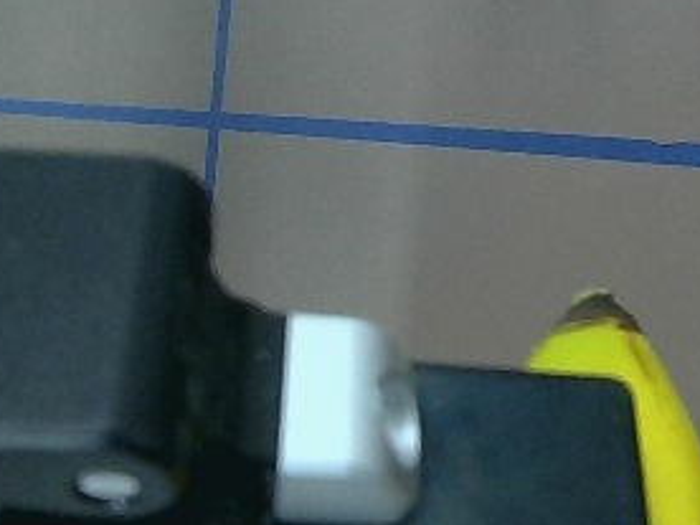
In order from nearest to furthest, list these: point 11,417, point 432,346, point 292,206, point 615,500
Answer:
point 11,417, point 615,500, point 432,346, point 292,206

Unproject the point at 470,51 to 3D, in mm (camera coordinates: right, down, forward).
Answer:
(59, -102, 568)

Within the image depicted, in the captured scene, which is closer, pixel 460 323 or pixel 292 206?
pixel 460 323

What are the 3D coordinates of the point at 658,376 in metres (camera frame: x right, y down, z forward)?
(0.046, 0.017, 0.171)

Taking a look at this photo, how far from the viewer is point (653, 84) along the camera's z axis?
0.495 meters

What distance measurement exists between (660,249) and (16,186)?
0.408 m

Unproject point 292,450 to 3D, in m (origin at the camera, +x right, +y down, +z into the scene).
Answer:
(-0.006, 0.020, 0.127)

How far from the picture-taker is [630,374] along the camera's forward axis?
170 millimetres

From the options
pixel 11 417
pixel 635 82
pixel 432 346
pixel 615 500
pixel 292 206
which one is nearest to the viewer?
pixel 11 417

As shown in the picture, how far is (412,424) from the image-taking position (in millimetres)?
136

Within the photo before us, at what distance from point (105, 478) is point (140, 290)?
0.70 inches

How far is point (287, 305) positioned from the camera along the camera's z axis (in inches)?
25.99

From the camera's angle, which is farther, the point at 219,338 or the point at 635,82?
the point at 635,82

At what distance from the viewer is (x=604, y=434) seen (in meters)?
0.143

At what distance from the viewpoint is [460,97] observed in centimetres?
57.3

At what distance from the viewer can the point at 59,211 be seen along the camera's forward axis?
0.380ft

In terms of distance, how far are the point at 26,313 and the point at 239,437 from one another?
0.027 m

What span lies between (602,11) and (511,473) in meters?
0.411

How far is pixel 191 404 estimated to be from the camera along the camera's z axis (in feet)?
0.383

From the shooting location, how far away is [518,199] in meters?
0.545

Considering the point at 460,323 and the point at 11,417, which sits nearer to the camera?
the point at 11,417

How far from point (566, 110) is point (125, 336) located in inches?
17.27

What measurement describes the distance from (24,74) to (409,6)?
36.9 cm
